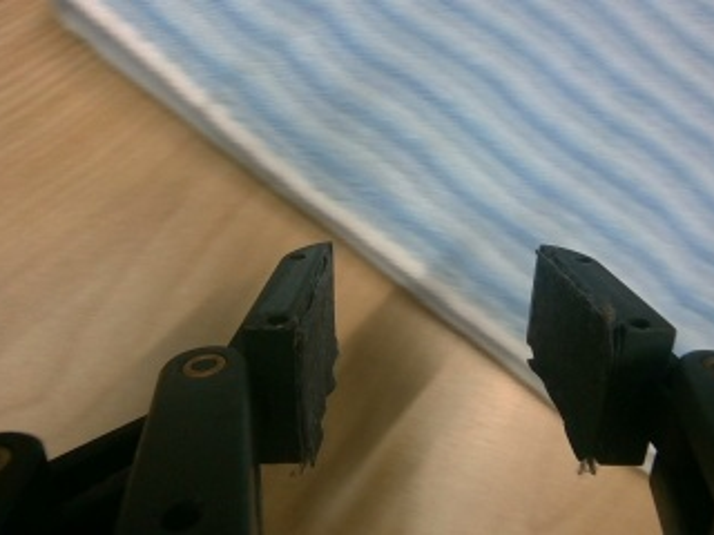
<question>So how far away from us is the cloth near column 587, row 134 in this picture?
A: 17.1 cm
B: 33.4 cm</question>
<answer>A: 17.1 cm</answer>
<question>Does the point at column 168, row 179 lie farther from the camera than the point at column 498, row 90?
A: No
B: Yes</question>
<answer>A: No</answer>
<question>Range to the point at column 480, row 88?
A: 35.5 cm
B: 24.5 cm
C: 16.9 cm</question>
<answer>C: 16.9 cm</answer>
